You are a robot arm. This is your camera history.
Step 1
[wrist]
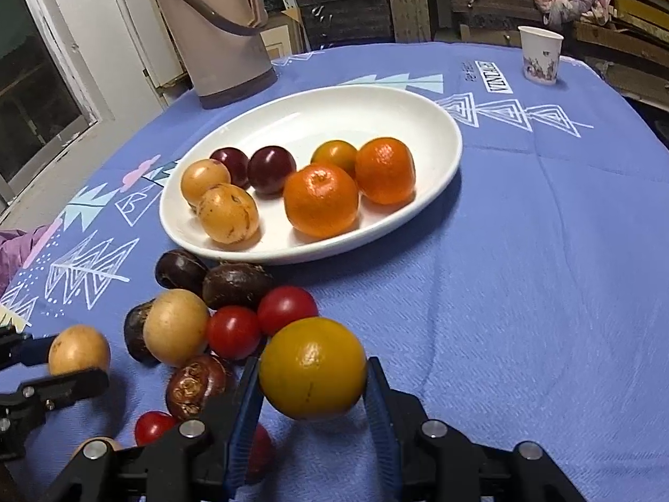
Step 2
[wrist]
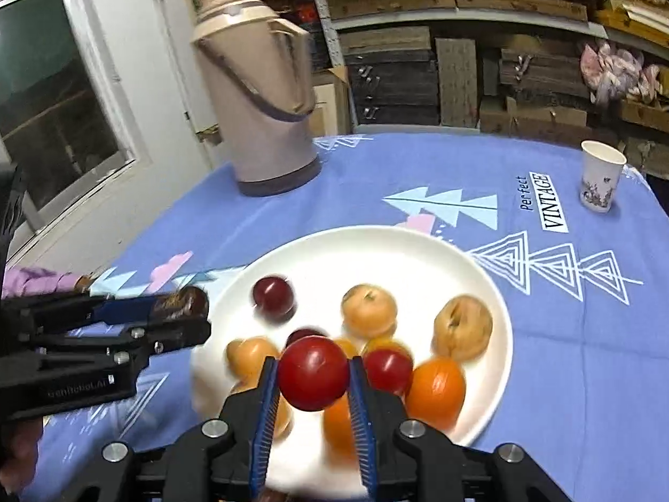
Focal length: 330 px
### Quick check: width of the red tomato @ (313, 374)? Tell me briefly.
About 1.0 inches across.

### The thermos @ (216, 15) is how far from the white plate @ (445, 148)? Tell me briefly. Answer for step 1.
Just about 17.3 inches.

